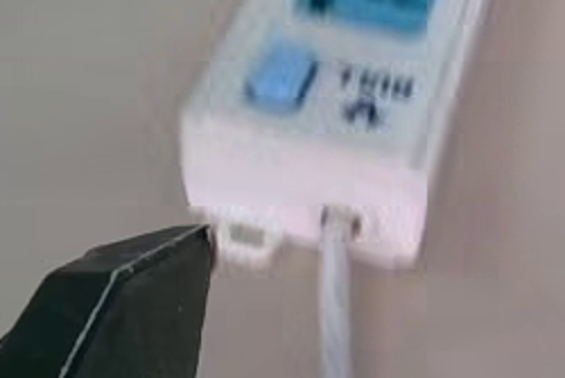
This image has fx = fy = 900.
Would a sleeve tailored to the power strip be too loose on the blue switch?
yes
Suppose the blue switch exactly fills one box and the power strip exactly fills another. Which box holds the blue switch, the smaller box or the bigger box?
the smaller box
